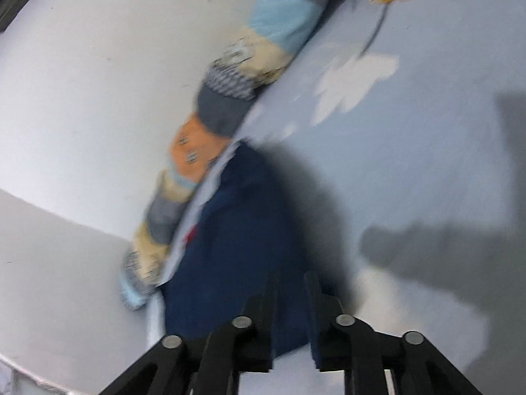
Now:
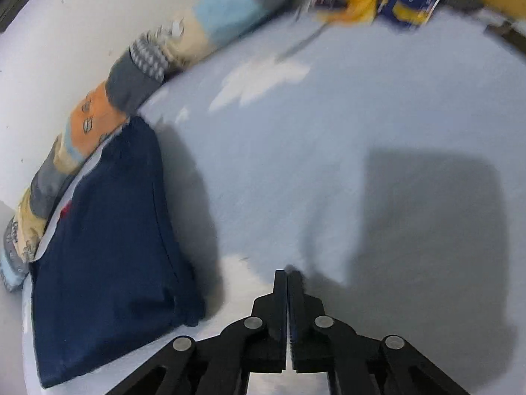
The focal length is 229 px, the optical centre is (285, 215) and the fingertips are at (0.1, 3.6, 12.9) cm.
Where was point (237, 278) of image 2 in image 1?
[379, 286]
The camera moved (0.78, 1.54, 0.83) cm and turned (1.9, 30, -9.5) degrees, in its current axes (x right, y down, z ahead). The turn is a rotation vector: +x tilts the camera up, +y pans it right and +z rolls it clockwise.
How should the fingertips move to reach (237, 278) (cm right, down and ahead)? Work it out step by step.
In image 1: (379, 286)
Lens distortion: too large to triangulate
Depth by eye ≈ 13.5 cm
Right of the camera ≈ -2.9 cm
Down from the camera ≈ 3.9 cm
From the fingertips = (right, down, depth) - fingertips = (-2.9, 3.9, 13.5) - (0.1, 3.6, 12.9) = (-3.0, 0.3, 0.6) cm
Is that point where the fingertips would close? maybe
